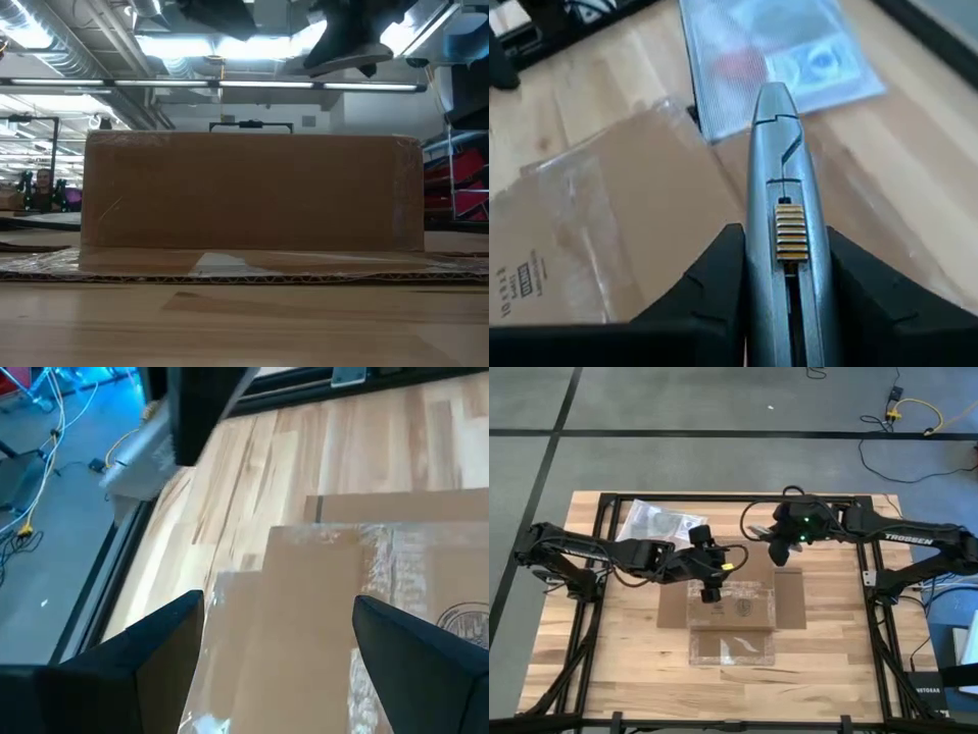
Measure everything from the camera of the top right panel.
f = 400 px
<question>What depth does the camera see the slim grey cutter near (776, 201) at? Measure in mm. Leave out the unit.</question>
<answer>87</answer>
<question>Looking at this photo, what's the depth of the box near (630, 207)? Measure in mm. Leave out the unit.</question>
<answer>286</answer>
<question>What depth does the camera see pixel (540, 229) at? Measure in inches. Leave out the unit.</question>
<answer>12.0</answer>
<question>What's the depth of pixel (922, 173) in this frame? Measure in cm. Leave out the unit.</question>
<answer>35.7</answer>
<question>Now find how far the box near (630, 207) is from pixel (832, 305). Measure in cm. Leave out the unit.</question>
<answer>22.8</answer>
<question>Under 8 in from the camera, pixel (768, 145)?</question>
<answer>yes</answer>
